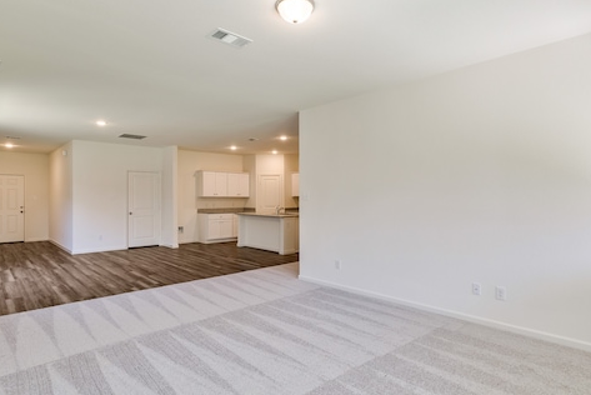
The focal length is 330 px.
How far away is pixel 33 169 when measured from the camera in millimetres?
9751

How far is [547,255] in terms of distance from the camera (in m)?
2.90

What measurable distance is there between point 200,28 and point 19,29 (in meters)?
1.39

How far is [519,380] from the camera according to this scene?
2.28 m

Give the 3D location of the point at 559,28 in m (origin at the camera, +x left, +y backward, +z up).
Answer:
(-2.09, -2.62, 1.34)

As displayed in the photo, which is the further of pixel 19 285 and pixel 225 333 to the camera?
pixel 19 285

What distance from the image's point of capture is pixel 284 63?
10.8ft

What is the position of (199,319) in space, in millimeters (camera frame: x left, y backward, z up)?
(992, -3476, -1263)

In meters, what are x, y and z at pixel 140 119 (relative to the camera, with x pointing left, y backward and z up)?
(2.58, -5.68, 1.30)

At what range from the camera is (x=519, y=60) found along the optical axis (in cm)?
306

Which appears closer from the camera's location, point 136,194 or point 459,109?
point 459,109

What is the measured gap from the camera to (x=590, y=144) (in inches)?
107

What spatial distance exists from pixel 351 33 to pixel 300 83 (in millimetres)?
1256

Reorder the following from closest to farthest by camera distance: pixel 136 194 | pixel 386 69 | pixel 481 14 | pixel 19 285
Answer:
pixel 481 14, pixel 386 69, pixel 19 285, pixel 136 194

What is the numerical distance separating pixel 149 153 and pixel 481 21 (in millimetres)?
8207

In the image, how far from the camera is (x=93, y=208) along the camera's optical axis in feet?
25.9

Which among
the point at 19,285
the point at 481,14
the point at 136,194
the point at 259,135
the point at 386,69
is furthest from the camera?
the point at 136,194

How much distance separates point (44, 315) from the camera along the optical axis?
11.9 ft

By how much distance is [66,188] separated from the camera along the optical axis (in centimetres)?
804

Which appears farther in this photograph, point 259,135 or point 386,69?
point 259,135

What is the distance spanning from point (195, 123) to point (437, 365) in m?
5.19

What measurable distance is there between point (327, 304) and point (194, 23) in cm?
314

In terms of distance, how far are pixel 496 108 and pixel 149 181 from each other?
8087 mm
